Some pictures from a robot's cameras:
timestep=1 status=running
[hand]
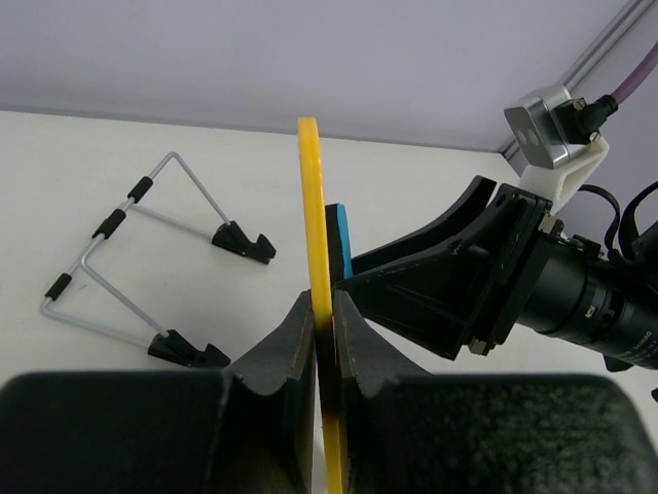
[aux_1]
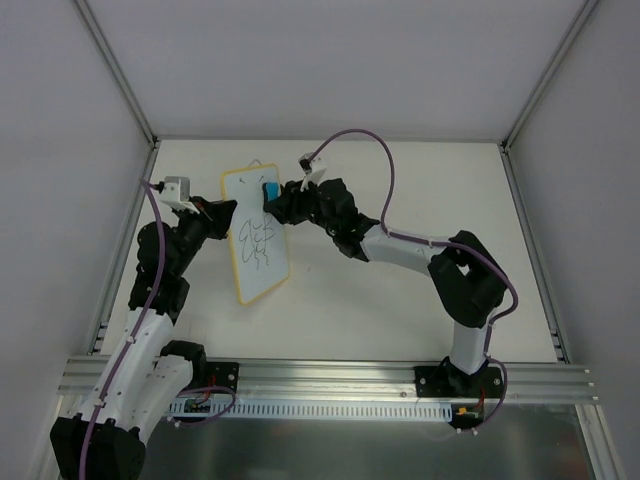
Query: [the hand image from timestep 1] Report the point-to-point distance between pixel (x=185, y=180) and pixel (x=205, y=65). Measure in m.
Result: 0.17 metres.
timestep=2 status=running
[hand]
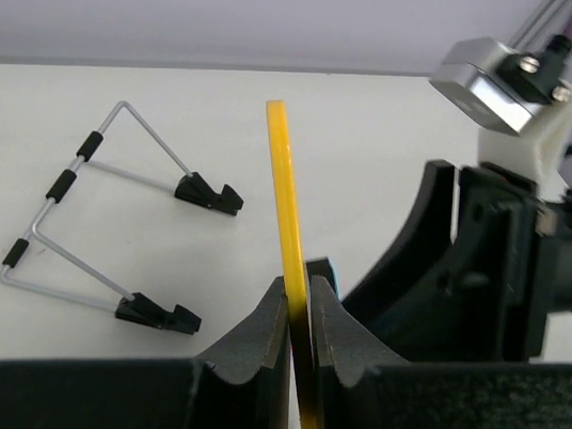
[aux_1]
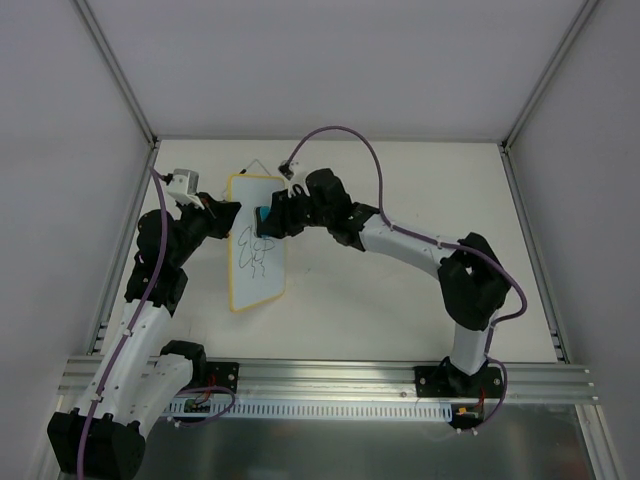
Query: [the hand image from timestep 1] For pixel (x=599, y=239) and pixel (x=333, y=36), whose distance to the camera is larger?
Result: Pixel (x=599, y=239).
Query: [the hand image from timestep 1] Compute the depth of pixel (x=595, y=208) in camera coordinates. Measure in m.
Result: 0.82 metres.
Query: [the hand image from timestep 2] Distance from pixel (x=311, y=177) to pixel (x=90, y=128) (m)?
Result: 0.27 metres.
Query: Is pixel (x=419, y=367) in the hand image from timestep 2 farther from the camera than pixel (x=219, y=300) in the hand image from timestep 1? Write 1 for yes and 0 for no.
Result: 0
